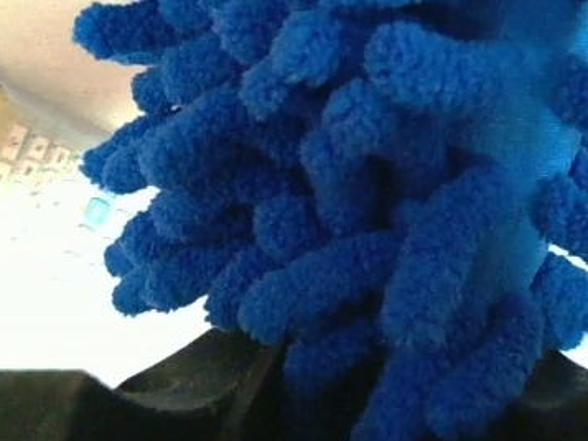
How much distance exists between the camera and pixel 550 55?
7.4cm

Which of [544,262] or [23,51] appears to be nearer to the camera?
[544,262]

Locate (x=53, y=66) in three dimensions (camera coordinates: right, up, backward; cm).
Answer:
(-9.5, 6.2, -26.9)

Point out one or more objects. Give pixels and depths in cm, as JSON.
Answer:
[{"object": "duster", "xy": [478, 86], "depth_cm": 6.9}]

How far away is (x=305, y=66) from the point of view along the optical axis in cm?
7.1

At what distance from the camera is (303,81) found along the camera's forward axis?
7.5cm

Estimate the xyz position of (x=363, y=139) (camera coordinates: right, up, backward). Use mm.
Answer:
(8, 9, -72)

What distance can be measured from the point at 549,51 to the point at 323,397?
0.171 feet

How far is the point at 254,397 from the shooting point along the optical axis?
0.071 m

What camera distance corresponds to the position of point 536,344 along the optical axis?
0.078m

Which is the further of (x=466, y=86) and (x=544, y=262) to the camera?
(x=544, y=262)

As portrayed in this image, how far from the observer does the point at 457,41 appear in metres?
0.069

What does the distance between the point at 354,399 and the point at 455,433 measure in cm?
1.7

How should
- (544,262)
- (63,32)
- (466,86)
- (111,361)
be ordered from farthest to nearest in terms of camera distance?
(111,361) > (63,32) > (544,262) > (466,86)

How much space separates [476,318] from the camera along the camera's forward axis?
7.9 centimetres

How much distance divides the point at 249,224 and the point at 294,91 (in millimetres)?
24

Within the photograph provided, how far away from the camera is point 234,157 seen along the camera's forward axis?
8.8 centimetres

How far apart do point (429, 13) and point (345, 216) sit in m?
0.026
